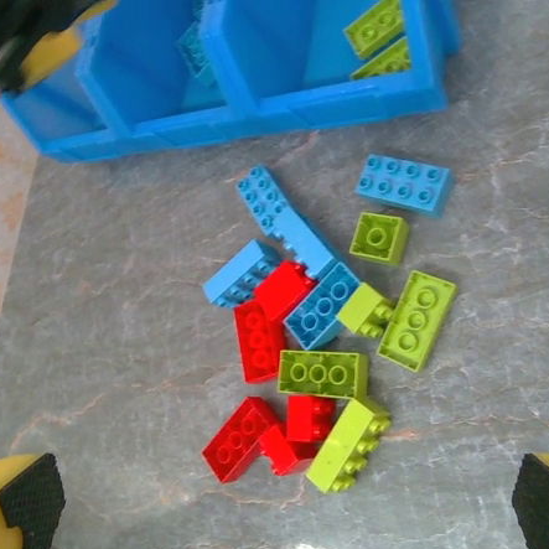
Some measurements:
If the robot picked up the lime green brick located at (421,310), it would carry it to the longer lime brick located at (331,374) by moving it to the left in the frame.
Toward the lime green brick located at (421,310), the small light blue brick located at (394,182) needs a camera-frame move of 1.5 centimeters to the right, 9.2 centimeters down and 1.7 centimeters back.
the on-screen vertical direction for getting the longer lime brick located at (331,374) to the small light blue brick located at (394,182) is up
